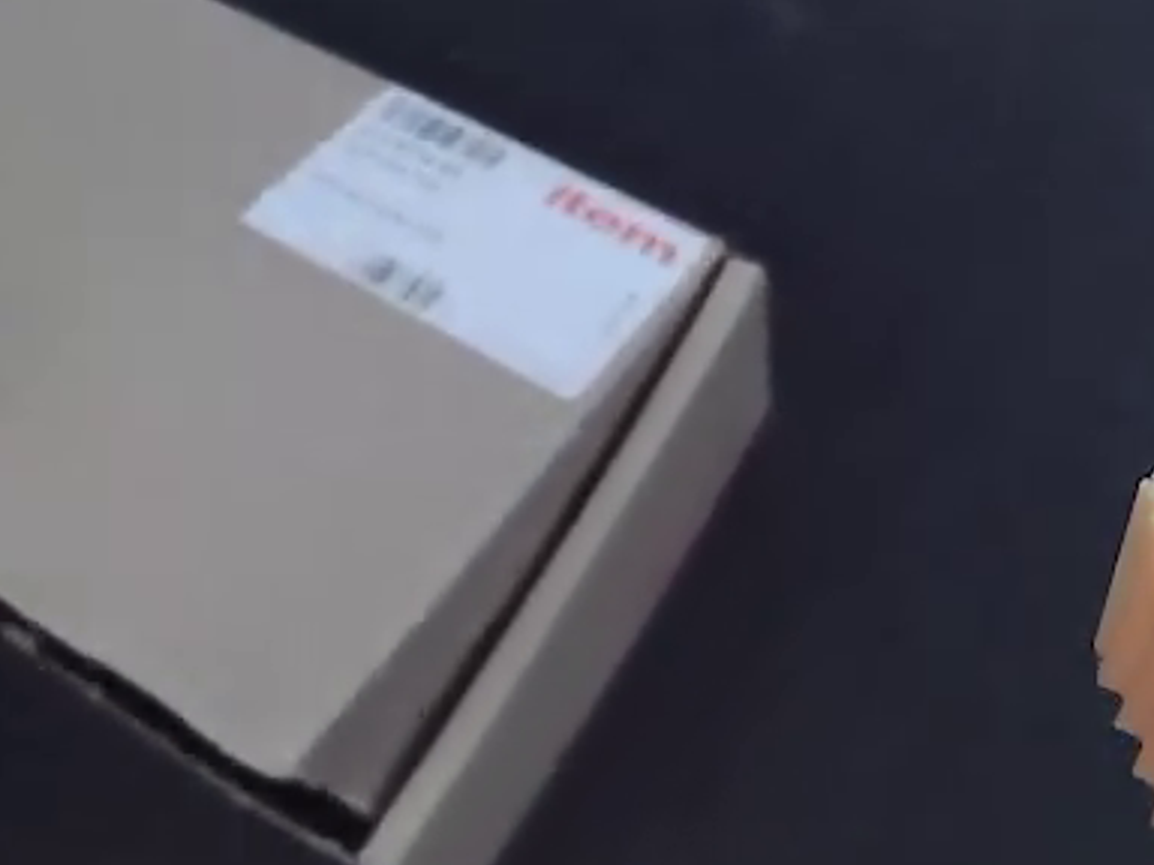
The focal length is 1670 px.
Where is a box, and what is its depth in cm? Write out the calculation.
Pixel: (341, 424)
Opposite edges: (27, 623), (372, 77)
Apparent size = √((372 - 27)² + (623 - 77)²) = 646 px
Physical size ≈ 12.1 cm
Distance from the camera = focal length × physical size / apparent size = 1670 × 12.1 / 646 = 31.3 cm
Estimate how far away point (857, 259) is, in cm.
38.0
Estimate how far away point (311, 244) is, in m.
0.30
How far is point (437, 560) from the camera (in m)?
0.27
